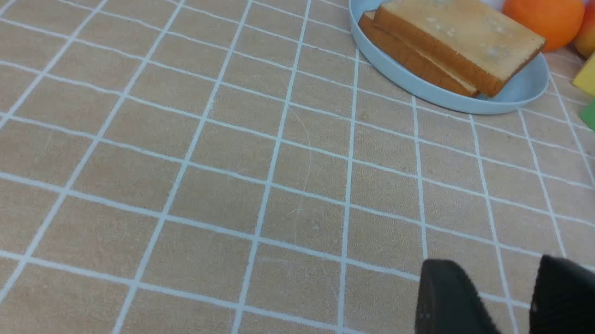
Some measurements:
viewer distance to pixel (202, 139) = 0.289 meters.
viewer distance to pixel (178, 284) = 0.220 meters.
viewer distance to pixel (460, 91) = 0.377 meters.
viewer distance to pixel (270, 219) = 0.260 meters.
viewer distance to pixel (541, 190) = 0.344 meters.
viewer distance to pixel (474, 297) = 0.097 meters.
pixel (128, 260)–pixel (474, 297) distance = 0.167 meters.
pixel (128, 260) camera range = 0.221 meters.
